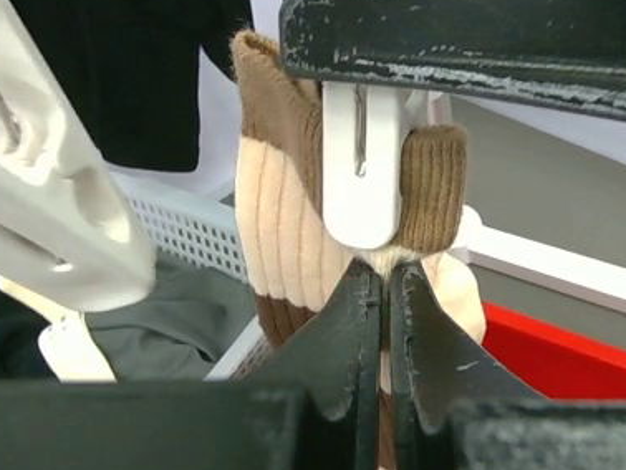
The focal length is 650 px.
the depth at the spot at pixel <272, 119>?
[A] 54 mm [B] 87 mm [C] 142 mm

C

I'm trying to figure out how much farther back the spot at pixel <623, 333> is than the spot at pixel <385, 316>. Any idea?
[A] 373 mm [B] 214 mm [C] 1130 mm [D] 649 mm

A

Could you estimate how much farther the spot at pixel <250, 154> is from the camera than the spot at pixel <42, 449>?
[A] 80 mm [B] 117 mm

B

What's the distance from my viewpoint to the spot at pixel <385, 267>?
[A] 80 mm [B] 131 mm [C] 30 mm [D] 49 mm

B

